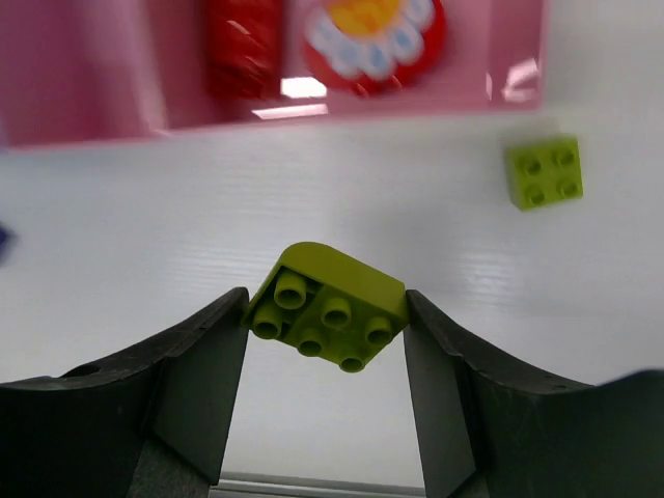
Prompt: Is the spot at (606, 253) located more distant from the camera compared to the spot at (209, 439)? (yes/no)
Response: yes

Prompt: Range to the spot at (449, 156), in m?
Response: 0.227m

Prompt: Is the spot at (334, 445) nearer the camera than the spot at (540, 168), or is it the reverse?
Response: the spot at (540, 168)

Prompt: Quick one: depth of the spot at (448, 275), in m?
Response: 0.253m

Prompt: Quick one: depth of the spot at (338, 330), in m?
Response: 0.135m

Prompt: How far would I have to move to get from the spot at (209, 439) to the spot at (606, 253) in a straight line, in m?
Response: 0.239m

